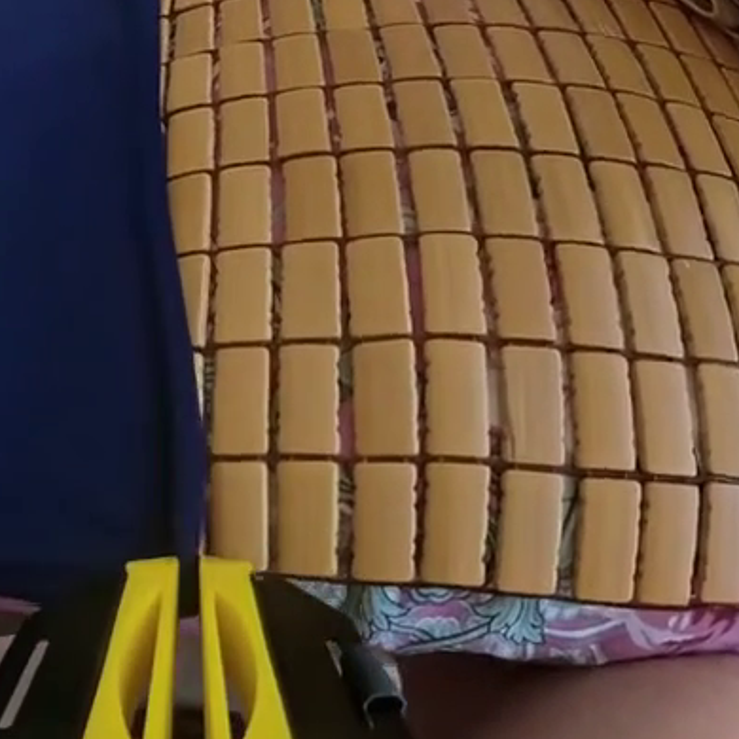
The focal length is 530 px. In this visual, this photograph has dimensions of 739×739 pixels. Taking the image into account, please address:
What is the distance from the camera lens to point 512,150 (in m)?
0.214

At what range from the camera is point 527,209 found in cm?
20.4

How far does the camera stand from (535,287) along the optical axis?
0.193m

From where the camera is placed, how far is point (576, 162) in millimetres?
211

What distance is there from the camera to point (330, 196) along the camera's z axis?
208 mm

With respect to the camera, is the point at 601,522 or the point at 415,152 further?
the point at 415,152

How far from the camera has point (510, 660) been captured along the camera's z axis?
0.210 m

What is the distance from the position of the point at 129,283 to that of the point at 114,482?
80 millimetres

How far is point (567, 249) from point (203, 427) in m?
0.145

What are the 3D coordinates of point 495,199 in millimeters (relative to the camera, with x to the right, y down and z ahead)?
(48, -64, 205)

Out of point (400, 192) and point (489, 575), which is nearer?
point (489, 575)

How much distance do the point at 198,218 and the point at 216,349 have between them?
2.25 inches

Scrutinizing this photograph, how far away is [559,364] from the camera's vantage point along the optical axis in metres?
0.184

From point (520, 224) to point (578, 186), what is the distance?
0.033 meters

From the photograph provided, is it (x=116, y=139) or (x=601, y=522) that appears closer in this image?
(x=601, y=522)

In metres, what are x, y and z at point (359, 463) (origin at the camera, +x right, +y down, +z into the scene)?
(-0.003, 0.030, 0.175)

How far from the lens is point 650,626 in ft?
0.588

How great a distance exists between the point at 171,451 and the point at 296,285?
0.245 feet

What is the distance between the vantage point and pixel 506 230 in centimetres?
20.1

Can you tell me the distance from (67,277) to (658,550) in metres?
0.244

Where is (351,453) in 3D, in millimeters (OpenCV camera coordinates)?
(-6, 27, 177)
